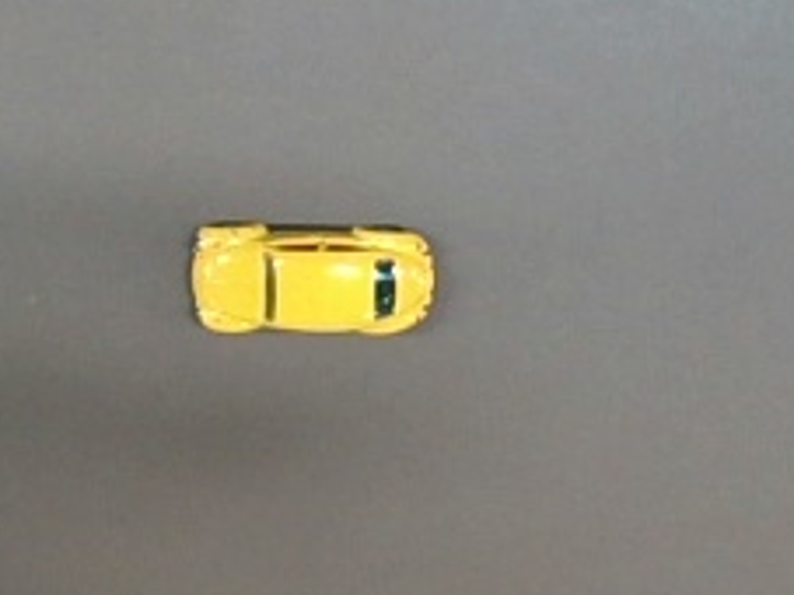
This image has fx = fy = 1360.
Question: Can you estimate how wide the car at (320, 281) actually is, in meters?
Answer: Roughly 0.045 meters

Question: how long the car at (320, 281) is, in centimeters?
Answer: Roughly 10.3 centimeters

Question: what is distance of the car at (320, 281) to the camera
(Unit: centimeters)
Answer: Roughly 58.0 centimeters

